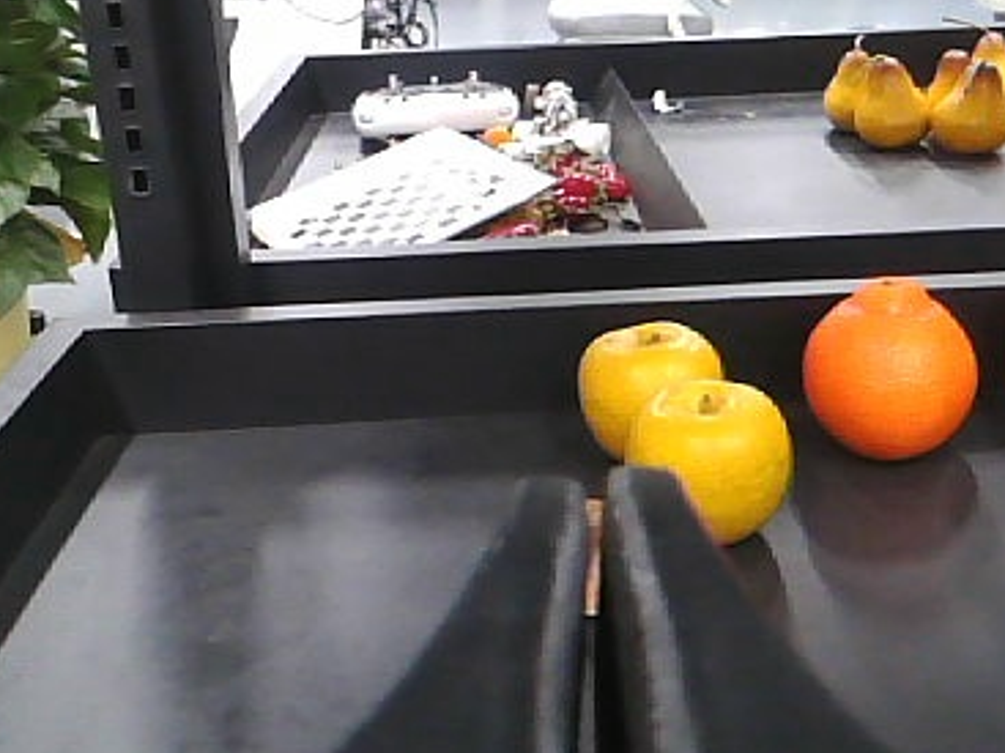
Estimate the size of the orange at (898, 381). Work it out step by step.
Real span ≈ 9.0 cm
Endpoints: (829, 312), (951, 434)
Span in the image = √((951 − 829)² + (434 − 312)²) = 173 px
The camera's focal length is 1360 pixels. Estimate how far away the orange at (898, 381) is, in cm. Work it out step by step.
Depth = focal length × real span / span in the image = 1360 × 9.0 / 173 = 70.8 cm
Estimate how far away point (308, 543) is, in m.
0.671
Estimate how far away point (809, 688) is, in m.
0.083
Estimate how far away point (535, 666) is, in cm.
8.6
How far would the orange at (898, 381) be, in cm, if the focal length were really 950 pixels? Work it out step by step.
Depth = focal length × real span / span in the image = 950 × 9.0 / 173 = 49.4 cm
